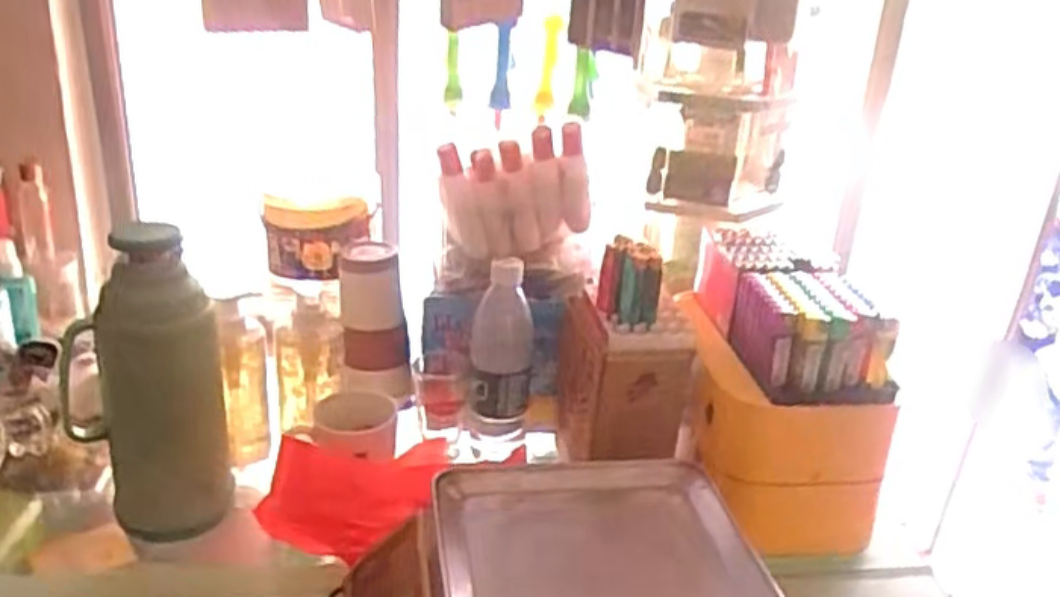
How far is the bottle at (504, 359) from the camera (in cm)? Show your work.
Edges: (500, 258), (500, 438)
Real size ~ 19.1 cm
Apparent size = 438 - 258 = 180 px
Focal length ~ 920 px
Depth = focal length * real size / apparent size = 920 * 19.1 / 180 = 97.6 cm
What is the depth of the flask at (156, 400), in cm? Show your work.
Edges: (125, 223), (156, 542)
Real size ~ 29.5 cm
Apparent size = sqrt((156 - 125)**2 + (542 - 223)**2) = 321 px
Depth = focal length * real size / apparent size = 920 * 29.5 / 321 = 84.5 cm
